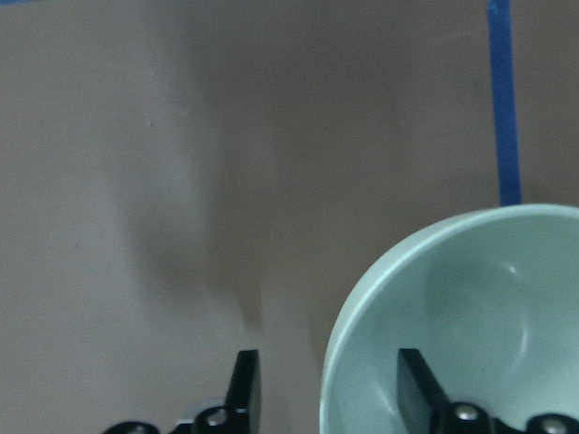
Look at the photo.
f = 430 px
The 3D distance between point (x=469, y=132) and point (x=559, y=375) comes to 111 millimeters.
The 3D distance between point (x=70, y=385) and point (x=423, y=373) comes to 147 millimeters.
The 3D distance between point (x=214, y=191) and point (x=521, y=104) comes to 137 millimeters.
